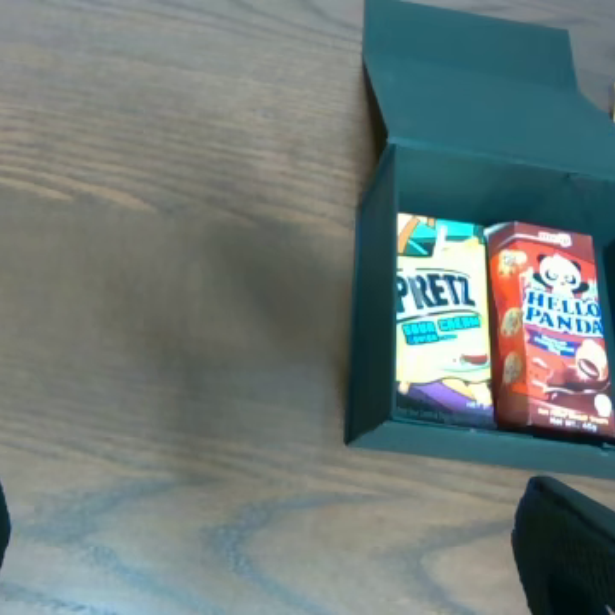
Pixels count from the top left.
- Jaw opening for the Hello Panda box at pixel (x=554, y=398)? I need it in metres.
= 0.067
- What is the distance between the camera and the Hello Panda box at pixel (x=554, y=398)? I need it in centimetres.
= 32.7
